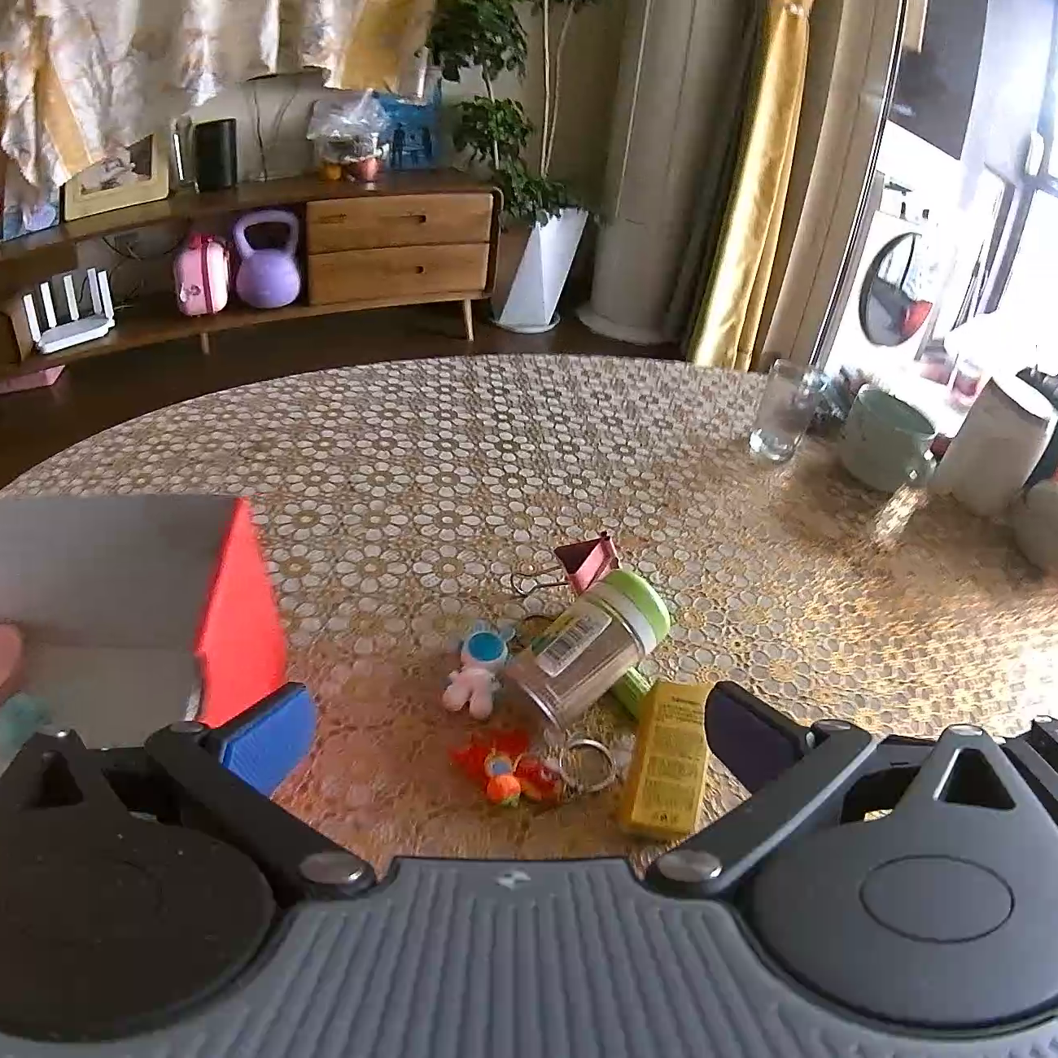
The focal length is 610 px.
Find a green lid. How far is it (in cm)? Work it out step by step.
Position in the image: (623, 582)
Edges: (613, 571), (669, 627)
Apparent span = √((669 − 613)² + (627 − 571)²) = 79 px
Real span ≈ 4.0 cm
Distance = focal length × real span ÷ apparent span = 610 × 4.0 ÷ 79 = 30.9 cm
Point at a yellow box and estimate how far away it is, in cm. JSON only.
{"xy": [669, 766], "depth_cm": 25.3}
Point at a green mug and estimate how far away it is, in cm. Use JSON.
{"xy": [885, 442], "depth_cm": 47.4}
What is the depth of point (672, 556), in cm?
41.6
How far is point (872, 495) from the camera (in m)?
0.51
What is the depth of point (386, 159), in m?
1.52
